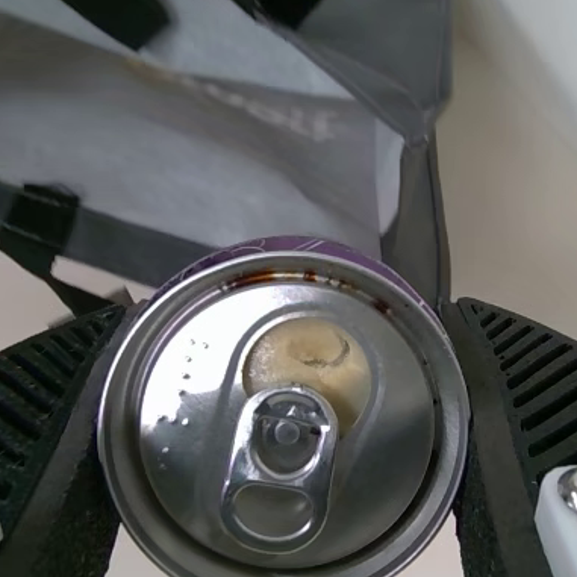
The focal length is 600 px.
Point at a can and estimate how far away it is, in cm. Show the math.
Position in the image: (283, 423)
Edge pixels: (108, 483), (458, 367)
Apparent size = √((458 − 108)² + (483 − 367)²) = 369 px
Actual size ≈ 5.5 cm
Distance from the camera = focal length × actual size ÷ apparent size = 600 × 5.5 ÷ 369 = 8.9 cm
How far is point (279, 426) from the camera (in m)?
0.086
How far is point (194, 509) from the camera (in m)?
0.089
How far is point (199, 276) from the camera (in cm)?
8.9
